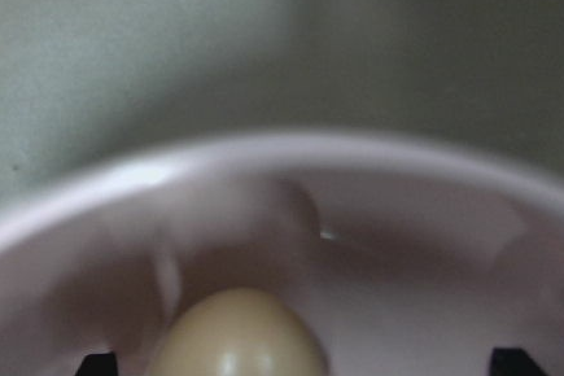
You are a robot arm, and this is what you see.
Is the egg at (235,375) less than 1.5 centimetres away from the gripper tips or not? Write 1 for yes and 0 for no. 0
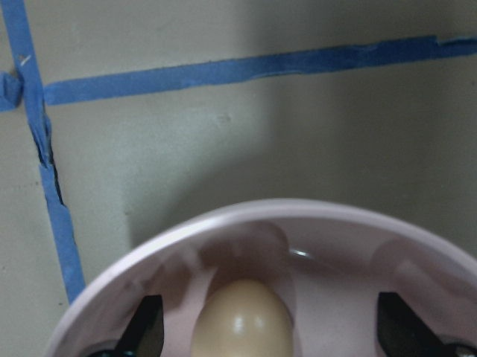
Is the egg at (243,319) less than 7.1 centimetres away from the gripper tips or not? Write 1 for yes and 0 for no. 1
